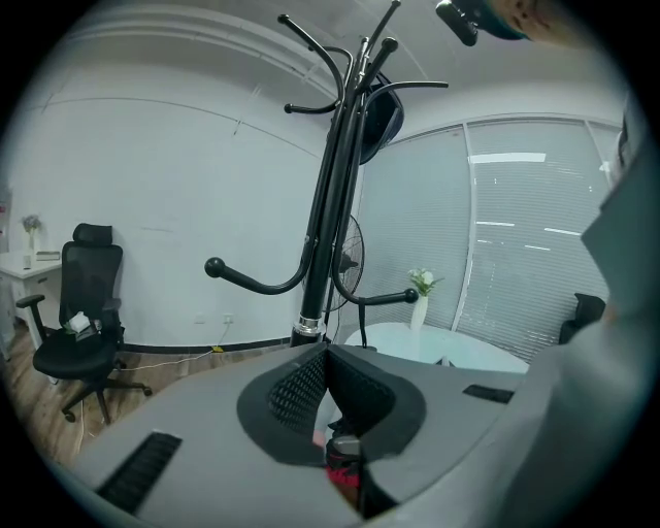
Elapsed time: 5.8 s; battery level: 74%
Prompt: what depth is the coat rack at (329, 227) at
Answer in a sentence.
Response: It's 21.4 centimeters away.

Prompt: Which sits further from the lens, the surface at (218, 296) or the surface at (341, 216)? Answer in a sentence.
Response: I think the surface at (218, 296).

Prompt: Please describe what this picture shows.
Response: A wide-angle view of an office room shows a black coat rack in the middle, an office chair on the left, and a round table with a vase of flowers near glass panels with blinds.

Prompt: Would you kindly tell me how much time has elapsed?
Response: The elapsed time is 5.8 s.

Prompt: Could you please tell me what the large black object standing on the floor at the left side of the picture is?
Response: A black office chair

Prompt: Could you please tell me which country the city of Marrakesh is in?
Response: Marrakesh is in Morocco.

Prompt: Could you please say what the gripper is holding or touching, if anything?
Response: It isn't clear that the gripper is holding or touching anything, though a black pole rises just beyond its textured jaws.

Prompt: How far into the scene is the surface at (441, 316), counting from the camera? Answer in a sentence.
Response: That's 100.1 centimeters.

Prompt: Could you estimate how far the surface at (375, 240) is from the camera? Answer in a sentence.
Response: Its depth is about 155.0 centimeters.

